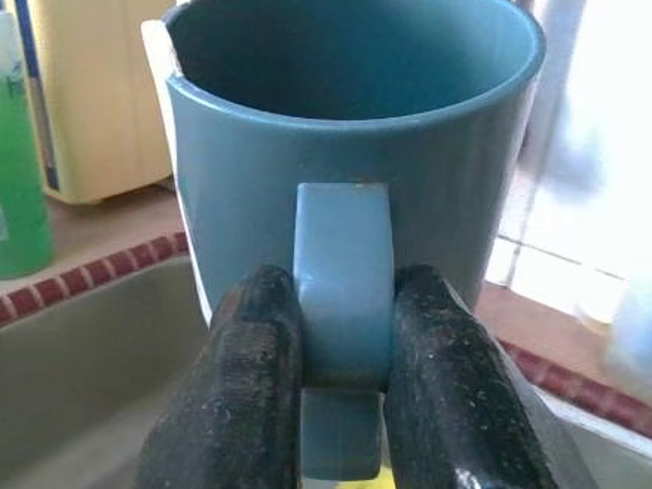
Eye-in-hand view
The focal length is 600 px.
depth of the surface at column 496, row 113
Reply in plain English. Roughly 10.4 centimetres.
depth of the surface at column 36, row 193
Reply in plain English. Roughly 39.3 centimetres.
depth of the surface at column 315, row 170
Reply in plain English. Roughly 9.9 centimetres.
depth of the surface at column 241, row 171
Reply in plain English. Roughly 10.4 centimetres.
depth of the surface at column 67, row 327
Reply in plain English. Roughly 40.9 centimetres.
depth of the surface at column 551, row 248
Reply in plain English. Roughly 40.9 centimetres.
